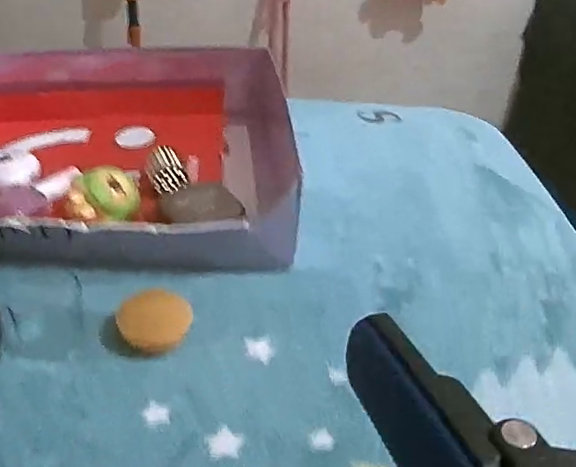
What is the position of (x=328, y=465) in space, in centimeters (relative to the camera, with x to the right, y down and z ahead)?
(2.3, 9.8, 21.7)

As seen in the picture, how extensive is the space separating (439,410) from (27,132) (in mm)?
444

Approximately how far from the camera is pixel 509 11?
4.539 feet

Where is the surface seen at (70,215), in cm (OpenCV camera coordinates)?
(-13.2, -0.9, 30.9)

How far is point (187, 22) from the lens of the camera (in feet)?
4.37

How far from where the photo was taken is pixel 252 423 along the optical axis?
0.23 meters

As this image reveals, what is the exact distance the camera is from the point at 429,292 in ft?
1.03

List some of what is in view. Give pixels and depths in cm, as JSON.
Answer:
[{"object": "box", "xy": [52, 241], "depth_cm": 27.8}]

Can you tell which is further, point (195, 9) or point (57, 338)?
point (195, 9)

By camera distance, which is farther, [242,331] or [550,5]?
[550,5]

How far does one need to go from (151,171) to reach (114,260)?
8.6cm

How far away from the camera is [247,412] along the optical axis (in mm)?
236

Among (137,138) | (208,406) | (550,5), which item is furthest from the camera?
(550,5)

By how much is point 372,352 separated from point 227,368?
0.16 m

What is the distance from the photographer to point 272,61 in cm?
41.9

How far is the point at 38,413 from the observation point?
0.710 feet

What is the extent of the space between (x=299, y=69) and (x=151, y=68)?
104.7 cm

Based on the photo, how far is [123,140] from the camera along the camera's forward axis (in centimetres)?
42.9
